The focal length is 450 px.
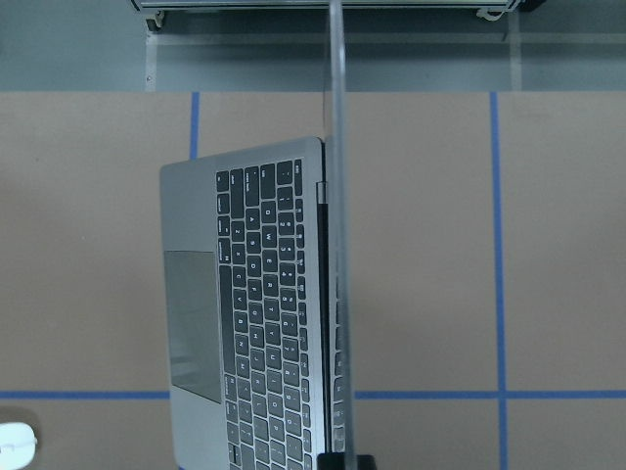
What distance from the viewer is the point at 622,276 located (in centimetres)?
57.7

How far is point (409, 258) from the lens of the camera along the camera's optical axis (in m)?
0.58

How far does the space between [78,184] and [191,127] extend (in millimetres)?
163

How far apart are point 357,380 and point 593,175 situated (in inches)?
15.89

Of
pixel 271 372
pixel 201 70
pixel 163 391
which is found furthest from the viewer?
pixel 201 70

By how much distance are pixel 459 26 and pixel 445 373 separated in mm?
1138

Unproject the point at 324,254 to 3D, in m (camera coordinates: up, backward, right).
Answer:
(-0.010, -0.257, 0.006)

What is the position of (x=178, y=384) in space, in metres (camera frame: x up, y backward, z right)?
(-0.122, -0.376, -0.111)

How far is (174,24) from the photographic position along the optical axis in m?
1.36

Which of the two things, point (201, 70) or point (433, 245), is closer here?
point (433, 245)

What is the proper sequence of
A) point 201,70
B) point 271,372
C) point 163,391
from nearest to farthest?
point 271,372
point 163,391
point 201,70

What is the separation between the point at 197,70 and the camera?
1.35 m

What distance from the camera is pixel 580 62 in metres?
1.33

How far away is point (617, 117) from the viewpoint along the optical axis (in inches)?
23.47

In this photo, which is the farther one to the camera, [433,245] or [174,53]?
[174,53]

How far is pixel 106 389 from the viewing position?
1.869ft

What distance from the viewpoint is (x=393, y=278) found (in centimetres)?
57.9

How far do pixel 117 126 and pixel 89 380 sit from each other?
0.33m

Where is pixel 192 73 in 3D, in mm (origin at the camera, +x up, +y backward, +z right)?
(484, -1348, -358)

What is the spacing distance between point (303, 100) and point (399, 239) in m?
0.22

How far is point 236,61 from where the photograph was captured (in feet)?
4.43

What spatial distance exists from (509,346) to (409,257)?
0.545ft
